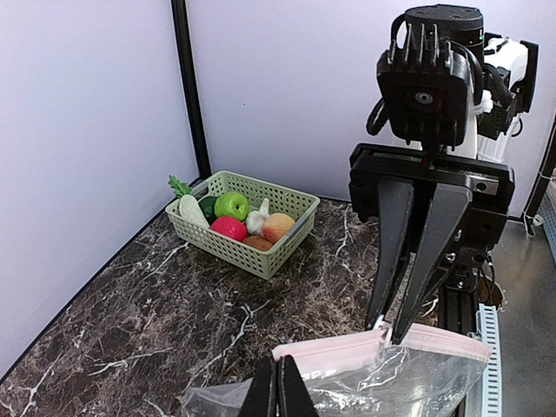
From the viewpoint of this shot, is the spot at column 470, row 165 under 30 cm away? -> yep
What is the depth value of the spot at column 329, row 208? Tell me briefly. -> Maybe 74.9 cm.
distance from camera to the spot at column 321, row 123? Answer in a sentence. -> The camera is 75.5 cm from the spot at column 321, row 123.
farther from camera: the spot at column 95, row 202 or the spot at column 380, row 197? Tell me briefly. -> Probably the spot at column 95, row 202.
